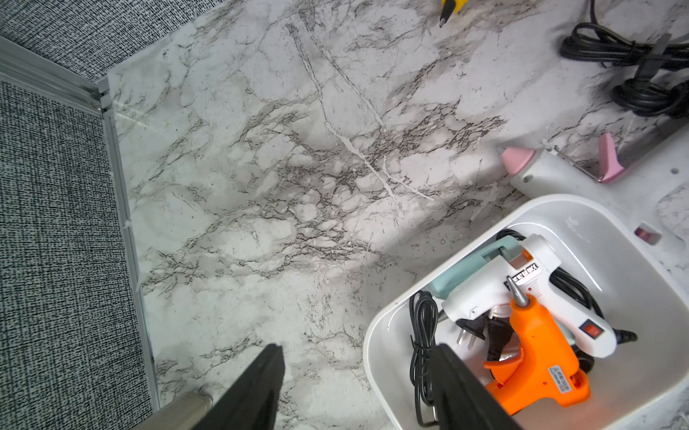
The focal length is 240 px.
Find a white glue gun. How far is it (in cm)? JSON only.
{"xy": [484, 293], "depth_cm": 20.8}
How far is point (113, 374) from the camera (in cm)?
36.3
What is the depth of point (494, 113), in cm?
26.8
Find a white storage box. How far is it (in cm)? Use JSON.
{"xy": [570, 230], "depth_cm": 22.5}
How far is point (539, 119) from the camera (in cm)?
25.9
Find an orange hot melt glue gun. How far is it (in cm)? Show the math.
Position in the image: (542, 373)
Edges: (492, 372), (559, 330)
Apparent size = √((559 - 492)² + (372 - 330)²) = 79 px
Actual size ≈ 6.6 cm
Depth = focal length × actual size / apparent size = 240 × 6.6 / 79 = 20.1 cm
